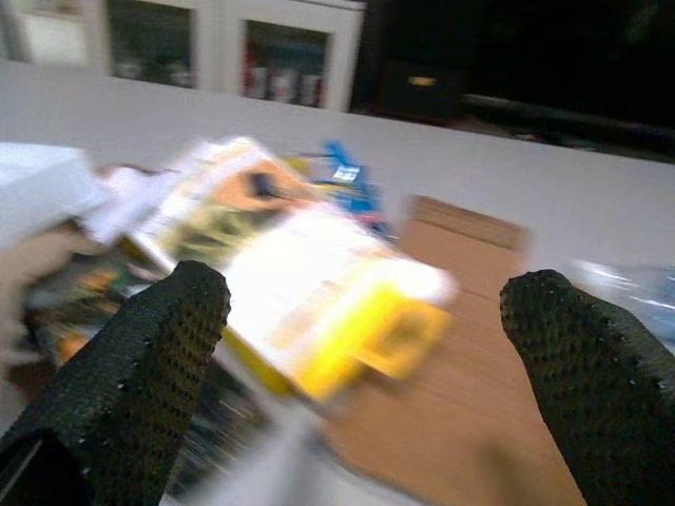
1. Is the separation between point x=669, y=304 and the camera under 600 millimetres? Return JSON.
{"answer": true}
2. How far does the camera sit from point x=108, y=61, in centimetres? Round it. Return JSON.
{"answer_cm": 114}
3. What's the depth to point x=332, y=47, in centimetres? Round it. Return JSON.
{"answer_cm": 112}
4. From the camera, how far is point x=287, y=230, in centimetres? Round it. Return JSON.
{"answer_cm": 25}
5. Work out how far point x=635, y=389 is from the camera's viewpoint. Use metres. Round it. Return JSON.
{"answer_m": 0.06}
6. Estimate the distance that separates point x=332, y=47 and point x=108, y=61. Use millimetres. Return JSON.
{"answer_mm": 602}
